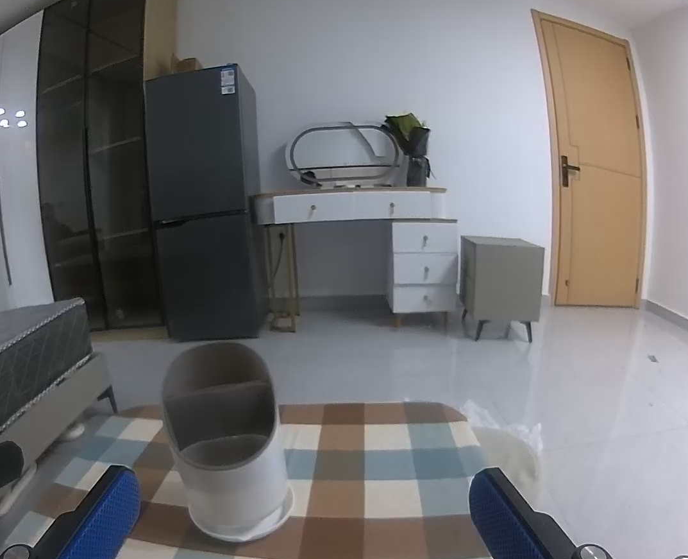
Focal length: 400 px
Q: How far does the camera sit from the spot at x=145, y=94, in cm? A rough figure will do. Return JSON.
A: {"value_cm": 167}
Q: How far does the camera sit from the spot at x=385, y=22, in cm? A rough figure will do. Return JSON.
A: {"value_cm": 215}
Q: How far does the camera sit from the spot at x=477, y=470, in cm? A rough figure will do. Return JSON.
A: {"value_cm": 43}
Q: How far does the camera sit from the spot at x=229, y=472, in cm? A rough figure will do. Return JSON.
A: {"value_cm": 30}
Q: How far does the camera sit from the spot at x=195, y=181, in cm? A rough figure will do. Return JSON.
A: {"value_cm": 177}
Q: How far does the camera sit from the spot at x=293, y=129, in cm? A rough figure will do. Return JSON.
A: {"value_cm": 227}
